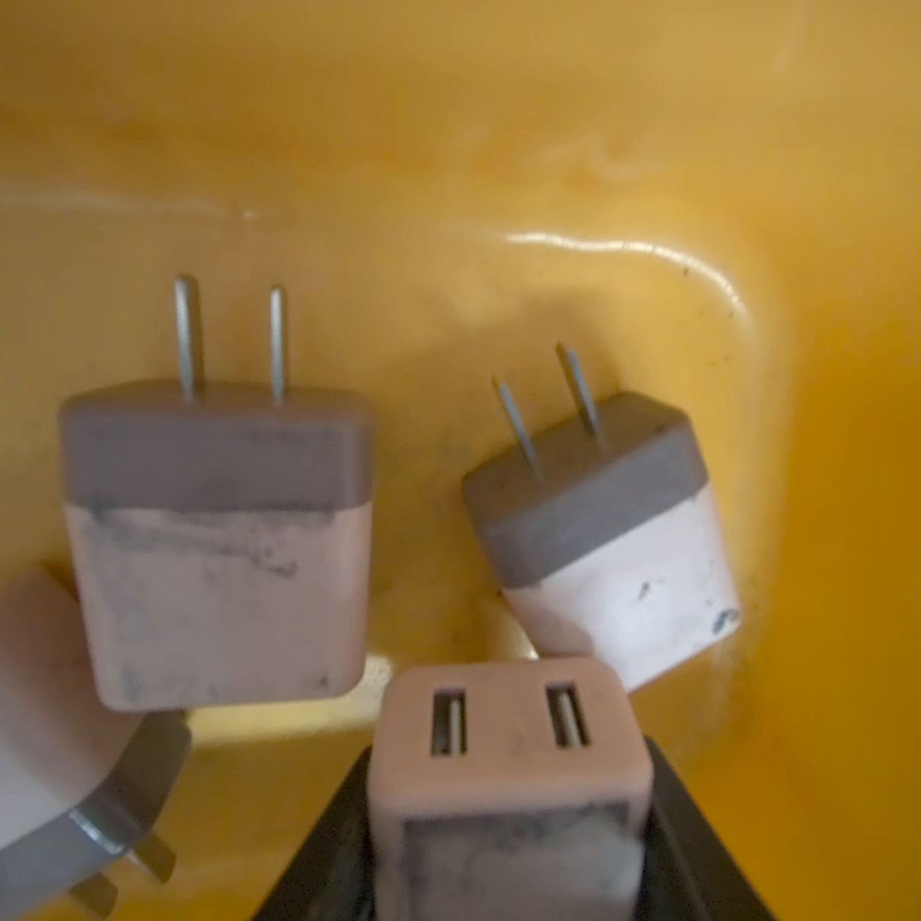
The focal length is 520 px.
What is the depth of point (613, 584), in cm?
8.9
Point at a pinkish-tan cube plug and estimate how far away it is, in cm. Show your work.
Position in the image: (513, 772)
Edges: (368, 789), (651, 789)
Size in the image = 651 − 368 = 283 px
Real size ≈ 3.8 cm
Distance from the camera = focal length × real size ÷ size in the image = 520 × 3.8 ÷ 283 = 7.0 cm
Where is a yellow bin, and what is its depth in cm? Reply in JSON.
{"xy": [737, 180], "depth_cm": 8.3}
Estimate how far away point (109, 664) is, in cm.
7.5
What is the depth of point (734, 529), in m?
0.122
